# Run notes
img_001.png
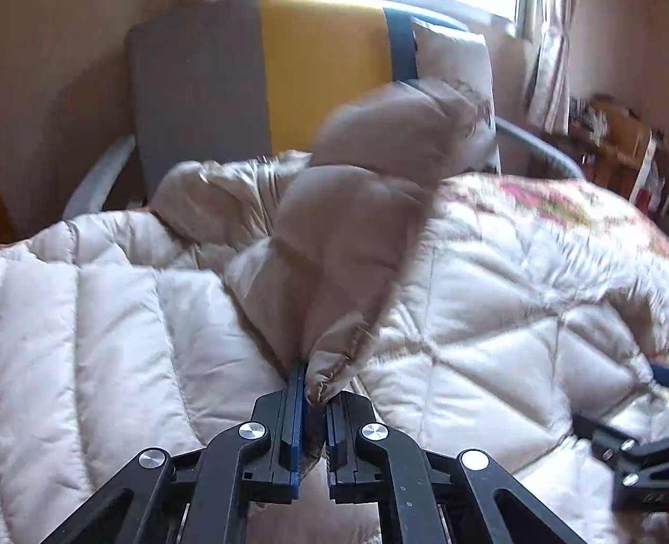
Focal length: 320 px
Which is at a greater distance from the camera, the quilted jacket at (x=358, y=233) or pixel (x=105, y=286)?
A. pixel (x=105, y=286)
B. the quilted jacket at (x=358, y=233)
A. pixel (x=105, y=286)
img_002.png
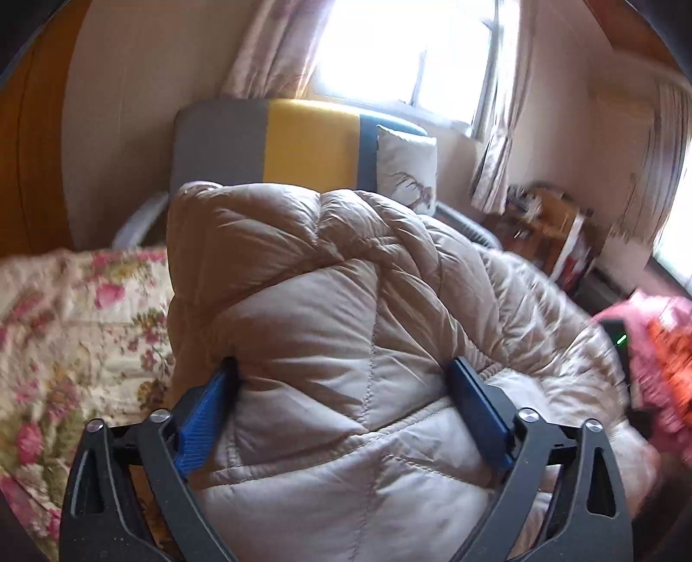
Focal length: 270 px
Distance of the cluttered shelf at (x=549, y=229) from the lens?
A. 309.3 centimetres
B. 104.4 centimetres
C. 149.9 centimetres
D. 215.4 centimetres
C. 149.9 centimetres
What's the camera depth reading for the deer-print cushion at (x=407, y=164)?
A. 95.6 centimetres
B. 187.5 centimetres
A. 95.6 centimetres
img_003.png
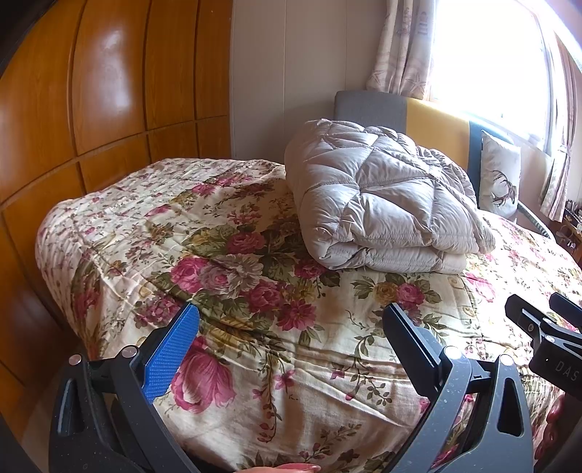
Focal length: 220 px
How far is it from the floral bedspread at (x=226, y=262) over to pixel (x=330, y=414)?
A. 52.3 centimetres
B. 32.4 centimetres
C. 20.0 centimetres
C. 20.0 centimetres
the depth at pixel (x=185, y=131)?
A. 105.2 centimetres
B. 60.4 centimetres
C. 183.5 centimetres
A. 105.2 centimetres
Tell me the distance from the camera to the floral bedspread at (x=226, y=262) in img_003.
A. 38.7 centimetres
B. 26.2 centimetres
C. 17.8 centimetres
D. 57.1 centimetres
B. 26.2 centimetres
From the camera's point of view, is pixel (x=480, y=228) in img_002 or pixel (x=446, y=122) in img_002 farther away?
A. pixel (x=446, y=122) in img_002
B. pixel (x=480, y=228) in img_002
A. pixel (x=446, y=122) in img_002
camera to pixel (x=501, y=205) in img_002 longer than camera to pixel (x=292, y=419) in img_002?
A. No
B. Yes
B. Yes
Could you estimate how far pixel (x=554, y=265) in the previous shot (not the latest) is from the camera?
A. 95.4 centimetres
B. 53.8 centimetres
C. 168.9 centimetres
C. 168.9 centimetres
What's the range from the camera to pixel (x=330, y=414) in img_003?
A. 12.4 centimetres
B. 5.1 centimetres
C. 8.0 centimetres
A. 12.4 centimetres
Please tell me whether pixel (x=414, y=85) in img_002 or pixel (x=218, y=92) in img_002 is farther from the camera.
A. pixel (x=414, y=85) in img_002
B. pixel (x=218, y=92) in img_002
A. pixel (x=414, y=85) in img_002
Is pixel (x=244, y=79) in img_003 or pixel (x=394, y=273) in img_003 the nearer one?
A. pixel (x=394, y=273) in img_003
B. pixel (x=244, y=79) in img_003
A. pixel (x=394, y=273) in img_003
